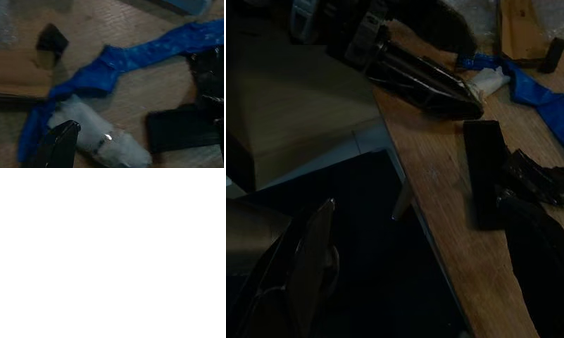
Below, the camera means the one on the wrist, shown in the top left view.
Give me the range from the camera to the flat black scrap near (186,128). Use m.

Approx. 0.152 meters.

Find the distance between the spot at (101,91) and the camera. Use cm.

Approx. 16.5 centimeters.

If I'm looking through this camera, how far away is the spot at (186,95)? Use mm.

Approx. 165 millimeters.

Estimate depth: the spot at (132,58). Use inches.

Approx. 6.9 inches.

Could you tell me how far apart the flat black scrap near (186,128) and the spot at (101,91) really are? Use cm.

Approx. 6.3 centimeters.

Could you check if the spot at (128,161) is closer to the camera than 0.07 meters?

No.

